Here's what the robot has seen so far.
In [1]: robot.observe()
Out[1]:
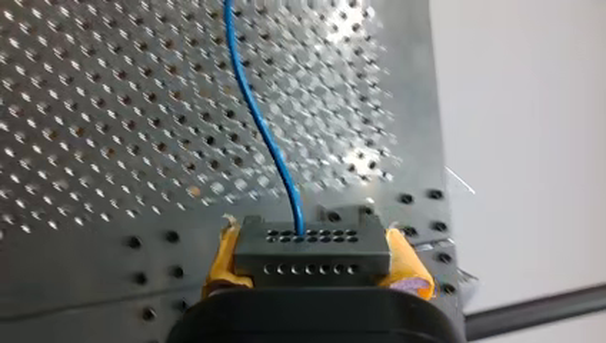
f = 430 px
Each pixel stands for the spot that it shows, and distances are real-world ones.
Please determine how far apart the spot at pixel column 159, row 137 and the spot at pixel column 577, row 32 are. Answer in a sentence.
The distance separating the spot at pixel column 159, row 137 and the spot at pixel column 577, row 32 is roughly 410 millimeters.
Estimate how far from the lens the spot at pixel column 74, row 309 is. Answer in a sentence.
Along the camera's viewing axis, the spot at pixel column 74, row 309 is 353 millimeters out.
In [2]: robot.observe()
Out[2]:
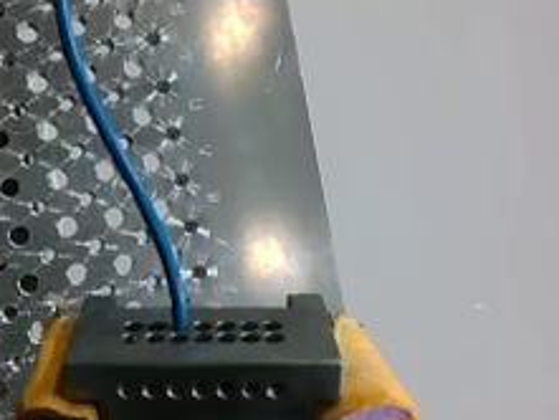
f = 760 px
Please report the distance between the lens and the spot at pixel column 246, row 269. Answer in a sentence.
The z-distance from the camera to the spot at pixel column 246, row 269 is 327 millimeters.
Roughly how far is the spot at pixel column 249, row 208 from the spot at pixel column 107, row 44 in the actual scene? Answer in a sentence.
The segment joining the spot at pixel column 249, row 208 and the spot at pixel column 107, row 44 has a length of 91 millimeters.
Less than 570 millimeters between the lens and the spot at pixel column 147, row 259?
Yes
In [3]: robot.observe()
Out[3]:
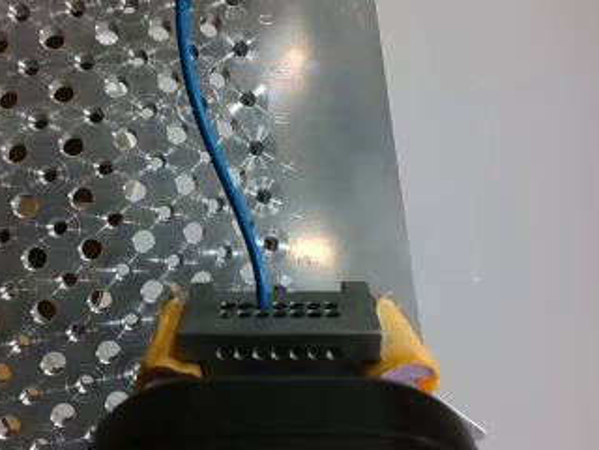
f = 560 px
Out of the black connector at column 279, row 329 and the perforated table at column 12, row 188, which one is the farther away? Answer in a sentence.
When the black connector at column 279, row 329 and the perforated table at column 12, row 188 are compared by camera distance, the farther is the perforated table.
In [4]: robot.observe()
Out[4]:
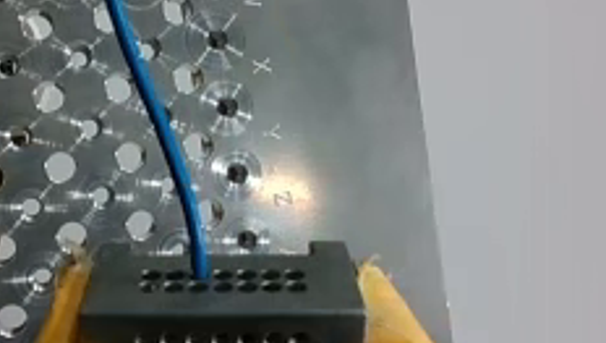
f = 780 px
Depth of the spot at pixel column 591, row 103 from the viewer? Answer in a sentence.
The z-distance from the camera to the spot at pixel column 591, row 103 is 281 millimeters.
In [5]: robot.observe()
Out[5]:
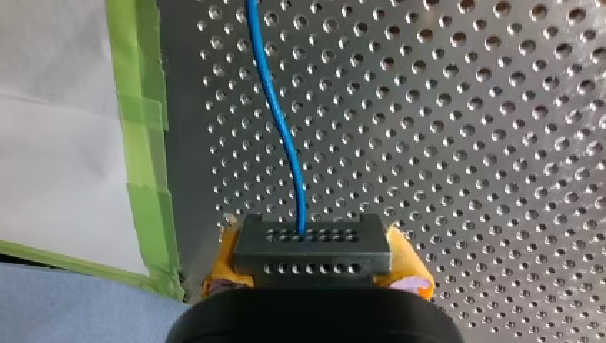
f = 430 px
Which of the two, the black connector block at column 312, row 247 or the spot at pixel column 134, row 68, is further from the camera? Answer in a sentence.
In terms of distance to the camera, between the black connector block at column 312, row 247 and the spot at pixel column 134, row 68 the larger belongs to the spot at pixel column 134, row 68.
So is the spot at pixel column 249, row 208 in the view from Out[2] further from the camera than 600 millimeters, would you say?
No
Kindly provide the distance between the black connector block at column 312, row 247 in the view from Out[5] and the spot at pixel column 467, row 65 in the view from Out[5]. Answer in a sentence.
A string stretched from the black connector block at column 312, row 247 in the view from Out[5] to the spot at pixel column 467, row 65 in the view from Out[5] would measure 206 millimeters.
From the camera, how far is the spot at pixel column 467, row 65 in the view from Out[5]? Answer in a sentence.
Judging by eye, the spot at pixel column 467, row 65 in the view from Out[5] is 273 millimeters from the camera.
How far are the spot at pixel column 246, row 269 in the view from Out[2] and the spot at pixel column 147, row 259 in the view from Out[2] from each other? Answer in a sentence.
The 3D distance between the spot at pixel column 246, row 269 in the view from Out[2] and the spot at pixel column 147, row 259 in the view from Out[2] comes to 43 millimeters.
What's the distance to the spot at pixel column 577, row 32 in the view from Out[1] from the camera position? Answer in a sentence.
From the lens, the spot at pixel column 577, row 32 in the view from Out[1] is about 424 millimeters away.
